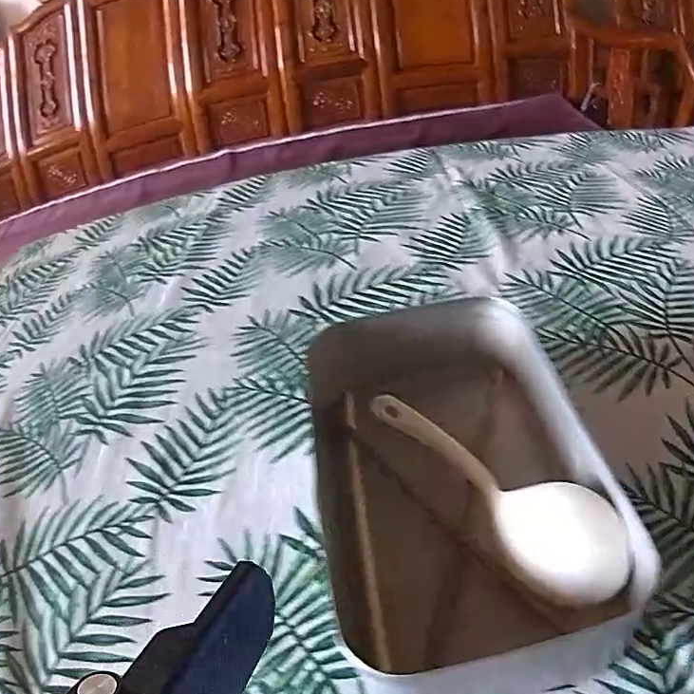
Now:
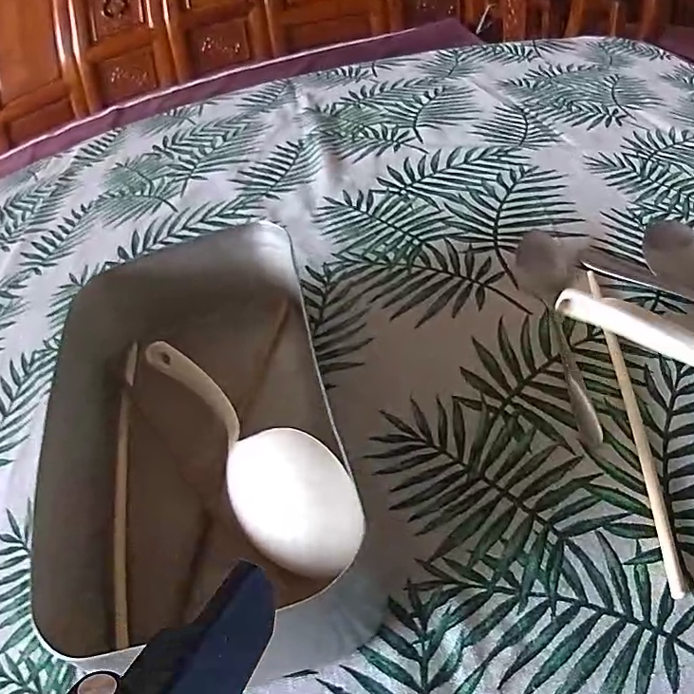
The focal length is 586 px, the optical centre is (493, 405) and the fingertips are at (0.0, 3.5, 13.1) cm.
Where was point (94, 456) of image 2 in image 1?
[335, 496]
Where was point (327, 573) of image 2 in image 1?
[591, 604]
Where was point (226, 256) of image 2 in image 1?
[455, 325]
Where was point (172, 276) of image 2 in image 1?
[402, 337]
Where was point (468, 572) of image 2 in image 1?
[690, 604]
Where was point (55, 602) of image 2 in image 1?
[354, 629]
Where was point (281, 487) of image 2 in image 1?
[565, 533]
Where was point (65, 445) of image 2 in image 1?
[325, 487]
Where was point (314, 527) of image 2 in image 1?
[596, 567]
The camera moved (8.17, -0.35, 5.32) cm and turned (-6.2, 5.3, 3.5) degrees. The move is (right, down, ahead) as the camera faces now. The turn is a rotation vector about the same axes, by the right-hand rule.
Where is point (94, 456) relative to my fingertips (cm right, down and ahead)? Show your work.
Same point in image 1: (335, 496)
Lens distortion: too large to triangulate
Depth by eye: about 22.0 cm
Right of the camera: about -18.1 cm
Down from the camera: about 2.3 cm
From the fingertips = (right, down, depth) - fingertips = (-18.1, 2.3, 22.0) - (0.0, 3.5, 13.1) = (-18.1, -1.2, 8.9) cm
Would the fingertips close on that exact spot? no
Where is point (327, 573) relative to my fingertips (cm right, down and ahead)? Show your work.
Same point in image 1: (591, 604)
Lens distortion: too large to triangulate
Depth by eye: about 19.3 cm
Right of the camera: about -5.8 cm
Down from the camera: about 5.9 cm
From the fingertips = (right, down, depth) - fingertips = (-5.8, 5.9, 19.3) - (0.0, 3.5, 13.1) = (-5.8, 2.4, 6.2) cm
Would the fingertips close on that exact spot? no
